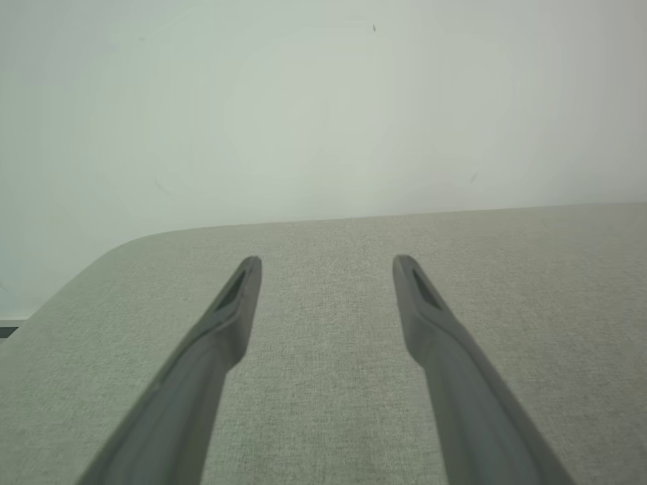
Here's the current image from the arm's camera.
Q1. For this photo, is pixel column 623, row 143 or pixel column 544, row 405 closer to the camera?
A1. Pixel column 544, row 405.

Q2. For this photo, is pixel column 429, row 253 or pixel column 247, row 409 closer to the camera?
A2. Pixel column 247, row 409.

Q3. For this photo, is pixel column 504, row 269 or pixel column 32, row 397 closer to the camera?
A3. Pixel column 32, row 397.

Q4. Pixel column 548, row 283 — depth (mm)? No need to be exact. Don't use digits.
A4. Two hundred ninety-two millimetres.

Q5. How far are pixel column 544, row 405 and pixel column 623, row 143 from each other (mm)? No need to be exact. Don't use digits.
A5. Six hundred forty-six millimetres.

